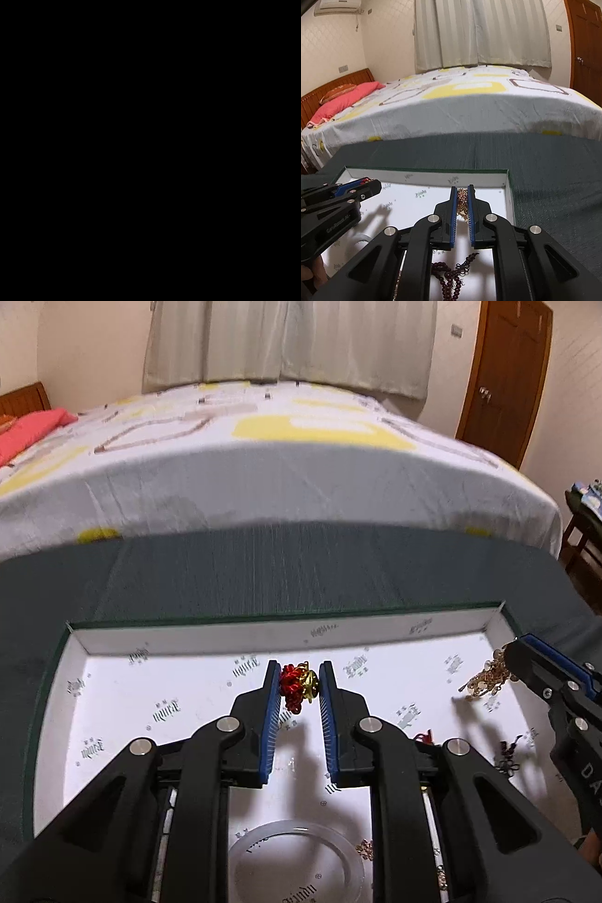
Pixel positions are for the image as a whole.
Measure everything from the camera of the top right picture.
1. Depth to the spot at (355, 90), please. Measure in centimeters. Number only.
112
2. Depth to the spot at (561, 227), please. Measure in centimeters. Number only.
12
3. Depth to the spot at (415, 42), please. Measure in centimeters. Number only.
140
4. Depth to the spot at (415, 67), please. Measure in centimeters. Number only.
164
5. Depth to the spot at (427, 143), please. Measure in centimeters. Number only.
36
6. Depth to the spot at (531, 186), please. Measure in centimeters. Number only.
19
